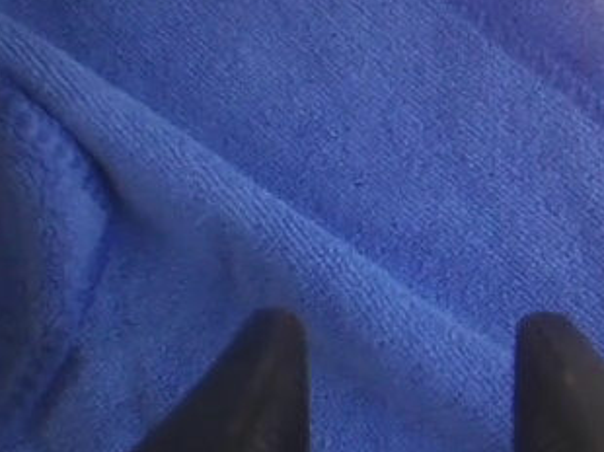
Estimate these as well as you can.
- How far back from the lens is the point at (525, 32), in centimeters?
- About 18.3cm from the camera.
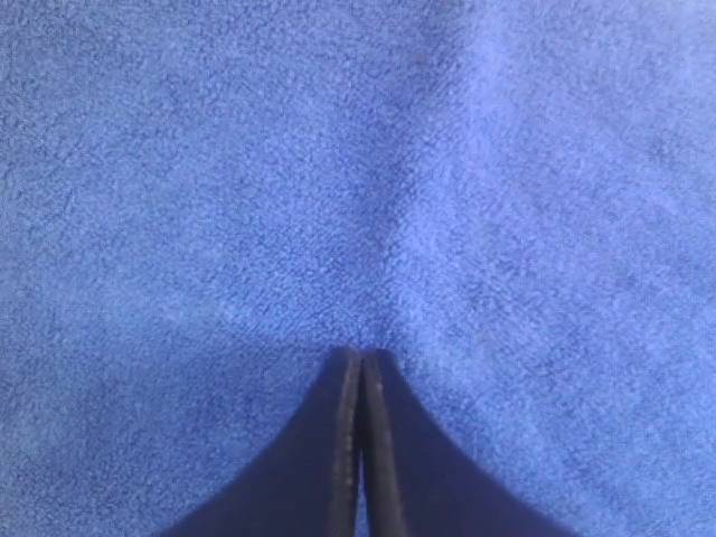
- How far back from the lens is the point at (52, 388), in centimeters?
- About 11.9cm from the camera.
